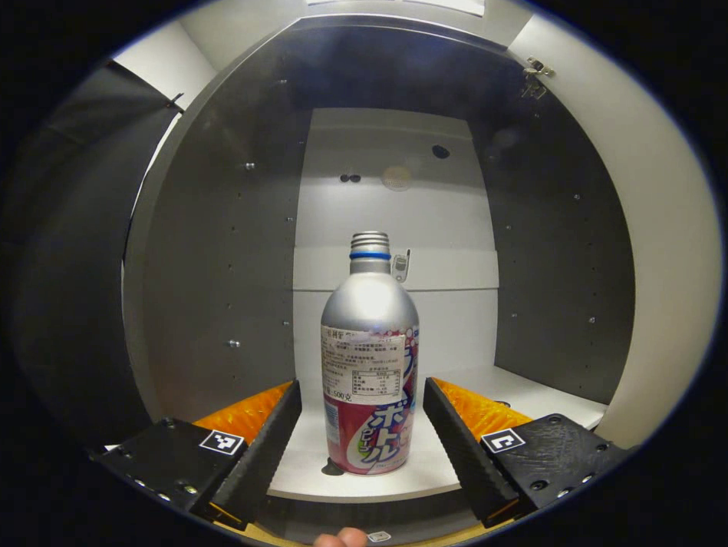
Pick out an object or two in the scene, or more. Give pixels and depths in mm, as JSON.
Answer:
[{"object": "bottle", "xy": [370, 357], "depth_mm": 122}]

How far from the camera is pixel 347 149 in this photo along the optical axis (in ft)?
1.303

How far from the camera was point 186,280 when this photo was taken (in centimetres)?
11.4

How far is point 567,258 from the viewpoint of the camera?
0.718 ft

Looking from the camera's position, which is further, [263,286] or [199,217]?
[263,286]

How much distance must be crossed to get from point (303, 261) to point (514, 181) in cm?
36.3

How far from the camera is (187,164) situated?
10.0 centimetres

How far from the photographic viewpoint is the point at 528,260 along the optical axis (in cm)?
30.1

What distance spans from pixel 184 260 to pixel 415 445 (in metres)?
0.243

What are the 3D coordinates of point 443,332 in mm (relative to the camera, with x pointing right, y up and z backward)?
(127, -108, -372)

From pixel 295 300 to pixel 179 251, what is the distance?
252 millimetres

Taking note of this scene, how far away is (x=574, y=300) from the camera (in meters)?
0.204

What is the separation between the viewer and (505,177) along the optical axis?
0.334 m

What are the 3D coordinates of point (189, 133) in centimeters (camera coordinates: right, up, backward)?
(-10.2, 9.2, -9.2)

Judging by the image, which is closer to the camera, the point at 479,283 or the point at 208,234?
the point at 208,234

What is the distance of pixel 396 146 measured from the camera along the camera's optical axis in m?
0.403

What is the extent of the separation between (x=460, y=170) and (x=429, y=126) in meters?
0.135

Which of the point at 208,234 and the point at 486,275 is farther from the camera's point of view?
the point at 486,275
